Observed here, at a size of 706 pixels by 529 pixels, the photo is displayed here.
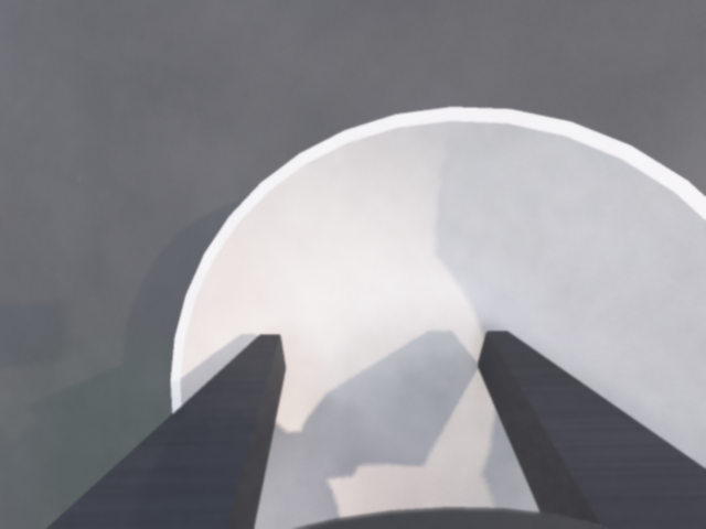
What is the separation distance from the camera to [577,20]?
102 mm

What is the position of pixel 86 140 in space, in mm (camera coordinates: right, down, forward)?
(-119, -55, 141)

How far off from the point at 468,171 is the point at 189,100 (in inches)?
4.57

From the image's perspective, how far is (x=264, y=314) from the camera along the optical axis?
10.6 centimetres

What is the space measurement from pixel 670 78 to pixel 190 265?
178 millimetres

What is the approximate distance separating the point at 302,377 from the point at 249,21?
0.14 metres

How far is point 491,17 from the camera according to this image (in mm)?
107

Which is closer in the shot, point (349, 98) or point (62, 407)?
point (349, 98)

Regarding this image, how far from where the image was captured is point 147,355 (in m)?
0.14

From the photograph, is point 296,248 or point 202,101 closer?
point 296,248

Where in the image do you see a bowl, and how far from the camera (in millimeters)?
(421, 291), 110 millimeters

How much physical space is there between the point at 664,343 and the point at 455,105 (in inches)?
3.63

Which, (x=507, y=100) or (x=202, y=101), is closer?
(x=507, y=100)

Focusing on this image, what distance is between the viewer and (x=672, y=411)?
8.2 cm

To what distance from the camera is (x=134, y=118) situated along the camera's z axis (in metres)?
0.14

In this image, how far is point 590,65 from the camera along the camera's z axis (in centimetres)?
10.2

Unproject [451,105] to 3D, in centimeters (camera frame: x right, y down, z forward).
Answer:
(3.4, -5.5, 11.0)

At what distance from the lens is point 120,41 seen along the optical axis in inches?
5.37
